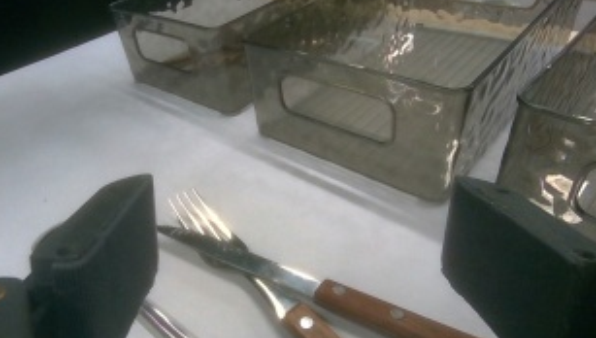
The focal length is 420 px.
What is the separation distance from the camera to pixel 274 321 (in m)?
0.203

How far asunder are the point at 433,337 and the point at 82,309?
156 millimetres

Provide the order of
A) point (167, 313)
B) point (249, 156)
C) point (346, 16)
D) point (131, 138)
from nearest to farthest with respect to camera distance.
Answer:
point (167, 313) < point (249, 156) < point (131, 138) < point (346, 16)

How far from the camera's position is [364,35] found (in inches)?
16.63

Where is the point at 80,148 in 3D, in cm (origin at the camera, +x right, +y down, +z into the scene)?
(-18.0, -1.7, 33.4)

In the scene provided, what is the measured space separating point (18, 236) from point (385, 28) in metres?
0.384

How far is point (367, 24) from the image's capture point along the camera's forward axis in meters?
0.422

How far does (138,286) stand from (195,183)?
21.0 centimetres

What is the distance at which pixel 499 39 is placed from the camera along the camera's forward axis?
0.430 meters

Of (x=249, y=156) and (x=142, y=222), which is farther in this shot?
(x=249, y=156)

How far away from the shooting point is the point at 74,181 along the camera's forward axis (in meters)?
0.299

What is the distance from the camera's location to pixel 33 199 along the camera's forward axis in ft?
0.937

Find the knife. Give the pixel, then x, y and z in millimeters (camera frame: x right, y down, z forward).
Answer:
[278,274], at (-10, 54, 216)

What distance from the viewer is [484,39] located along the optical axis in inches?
17.02

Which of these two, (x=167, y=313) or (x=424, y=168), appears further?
(x=424, y=168)

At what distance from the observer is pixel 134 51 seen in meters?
0.394

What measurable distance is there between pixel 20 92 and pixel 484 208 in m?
0.481

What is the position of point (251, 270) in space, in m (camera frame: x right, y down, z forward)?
(-0.025, 0.053, 0.219)
